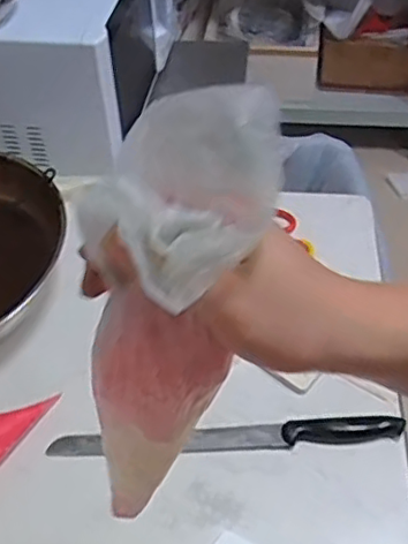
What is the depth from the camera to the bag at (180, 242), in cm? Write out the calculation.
Edges: (241, 85), (117, 518)
True size across the view ≈ 23.7 cm
Apparent size = √((241 − 117)² + (518 − 85)²) = 450 px
Focal length ≈ 680 px
Depth = focal length × true size / apparent size = 680 × 23.7 / 450 = 35.8 cm
